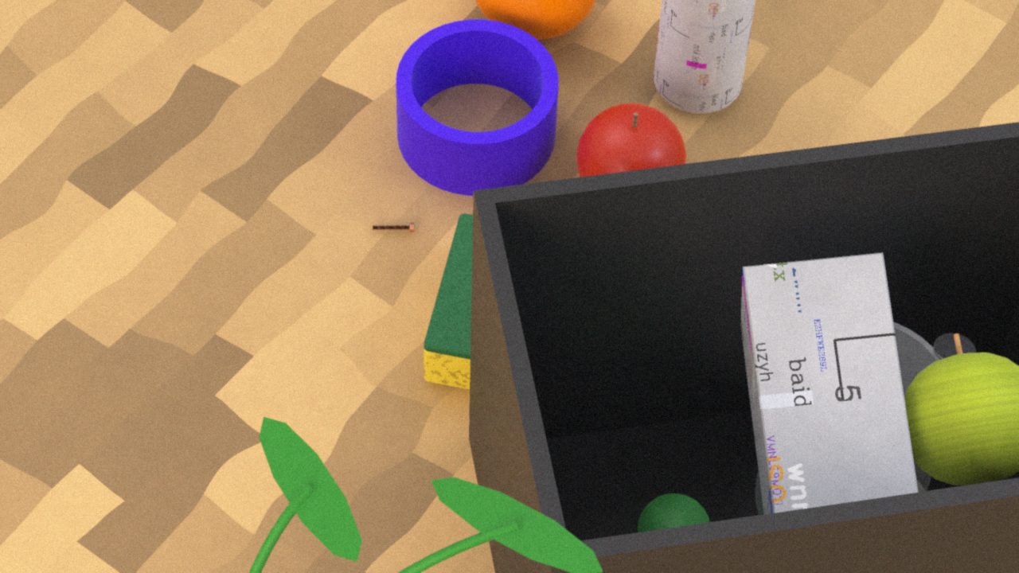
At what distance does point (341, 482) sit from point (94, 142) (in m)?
0.28

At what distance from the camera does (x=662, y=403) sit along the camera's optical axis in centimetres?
131.1

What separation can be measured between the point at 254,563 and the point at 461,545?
7.4cm

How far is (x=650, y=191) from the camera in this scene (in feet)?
3.78

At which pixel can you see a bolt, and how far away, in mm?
[396, 227], 1399 mm

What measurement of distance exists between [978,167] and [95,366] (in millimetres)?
492

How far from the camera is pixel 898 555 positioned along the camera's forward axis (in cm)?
108.1

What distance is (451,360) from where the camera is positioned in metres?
1.32

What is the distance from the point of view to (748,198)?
1172mm

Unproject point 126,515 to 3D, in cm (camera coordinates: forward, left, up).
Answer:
(129.0, 20.2, -12.1)

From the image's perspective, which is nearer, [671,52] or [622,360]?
[622,360]

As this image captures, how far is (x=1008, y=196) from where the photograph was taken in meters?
1.21

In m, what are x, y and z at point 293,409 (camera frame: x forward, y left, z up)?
(1.331, 0.117, -0.067)

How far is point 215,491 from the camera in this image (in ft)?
4.26

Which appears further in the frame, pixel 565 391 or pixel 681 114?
pixel 681 114

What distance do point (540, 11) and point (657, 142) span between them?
0.12m

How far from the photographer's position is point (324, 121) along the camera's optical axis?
1.45m
